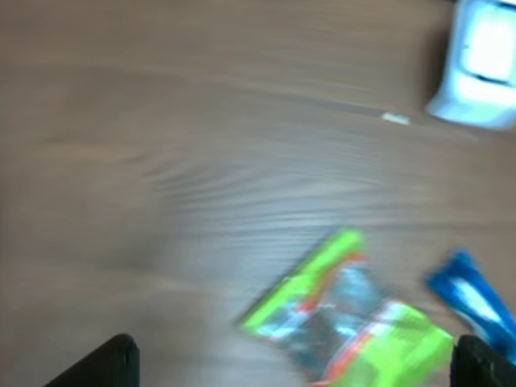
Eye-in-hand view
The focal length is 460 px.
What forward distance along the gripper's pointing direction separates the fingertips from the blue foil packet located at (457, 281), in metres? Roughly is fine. About 0.32 metres.
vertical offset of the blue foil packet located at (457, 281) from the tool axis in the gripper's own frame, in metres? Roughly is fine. 0.21 metres down.
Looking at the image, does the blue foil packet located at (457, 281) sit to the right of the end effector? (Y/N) Y.
